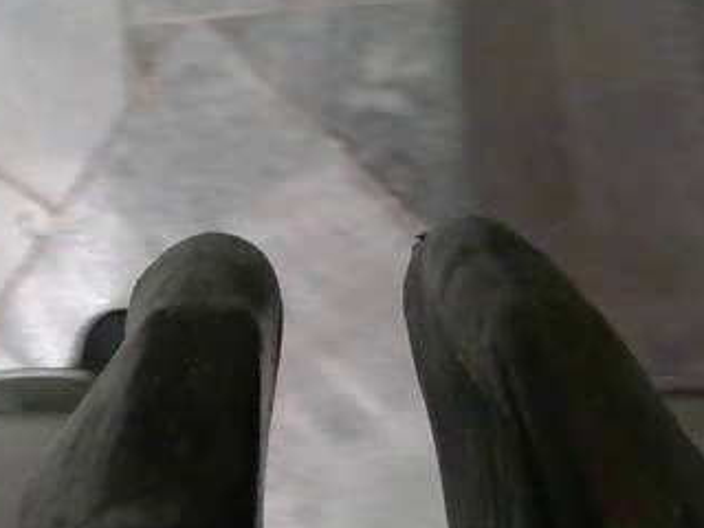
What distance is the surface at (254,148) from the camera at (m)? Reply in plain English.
Judging by eye, the surface at (254,148) is 0.649 m from the camera.
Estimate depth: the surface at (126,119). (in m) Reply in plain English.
Measured from the camera, the surface at (126,119) is 0.638 m away.
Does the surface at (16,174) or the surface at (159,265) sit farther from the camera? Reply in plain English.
In this photo, of the surface at (16,174) and the surface at (159,265), the more distant one is the surface at (16,174).
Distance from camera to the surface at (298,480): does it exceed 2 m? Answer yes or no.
no
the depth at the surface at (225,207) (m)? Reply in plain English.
From the lens, the surface at (225,207) is about 0.646 m away.
